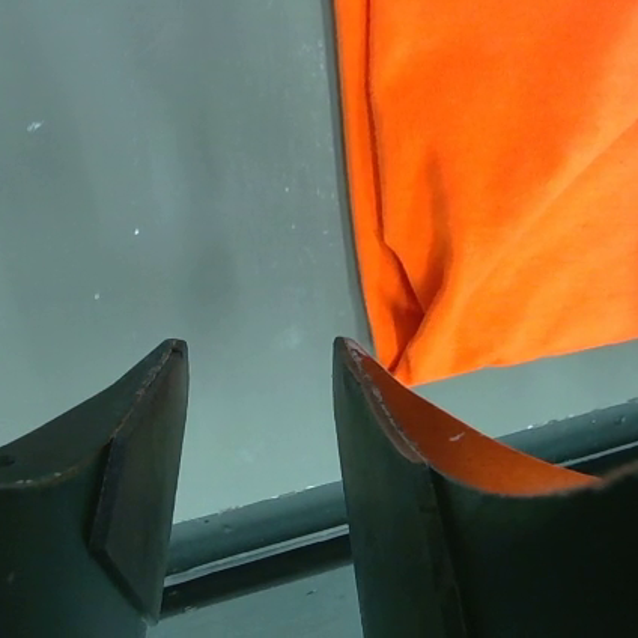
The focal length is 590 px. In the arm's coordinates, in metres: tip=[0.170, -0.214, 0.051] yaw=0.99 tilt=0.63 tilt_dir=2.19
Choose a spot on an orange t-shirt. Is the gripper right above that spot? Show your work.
Orange t-shirt: at (536, 62)
Going straight down, the gripper lands at: (226, 302)
Error right in the image ≈ 0.080 m
Error up in the image ≈ 0.071 m
Image right, in the arm's axes = (cos(yaw), sin(yaw)) = (cos(0.99), sin(0.99)) = (0.549, 0.836)
Image up, in the arm's axes = (-sin(yaw), cos(yaw)) = (-0.836, 0.549)
Move = error right * image right + error up * image up = 0.080 * (0.549, 0.836) + 0.071 * (-0.836, 0.549) = (-0.015, 0.106) m
Target = tip + move = (0.170, -0.214) + (-0.015, 0.106) = (0.155, -0.108) m
Length of the move = sqrt((-0.015)^2 + 0.106^2) = 0.107 m
Lined up (within 0.02 m)? 0.107 >= 0.02, so no
